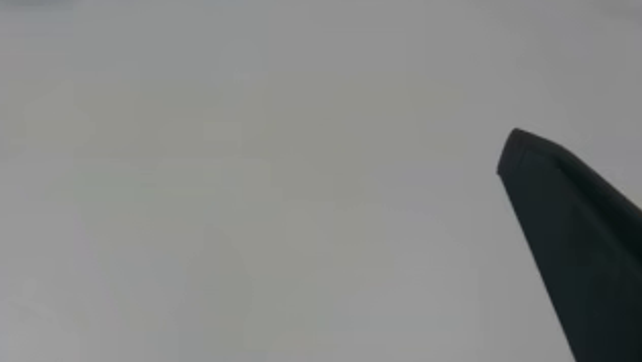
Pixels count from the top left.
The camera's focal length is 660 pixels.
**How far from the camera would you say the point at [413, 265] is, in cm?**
Estimated at 30.0 centimeters.

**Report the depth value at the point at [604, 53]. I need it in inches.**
17.8 inches, roughly.

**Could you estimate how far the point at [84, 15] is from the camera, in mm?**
Roughly 426 millimeters.

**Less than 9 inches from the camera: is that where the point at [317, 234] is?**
no

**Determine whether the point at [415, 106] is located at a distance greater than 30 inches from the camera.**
no

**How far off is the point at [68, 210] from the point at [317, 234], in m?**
0.118 meters or so.

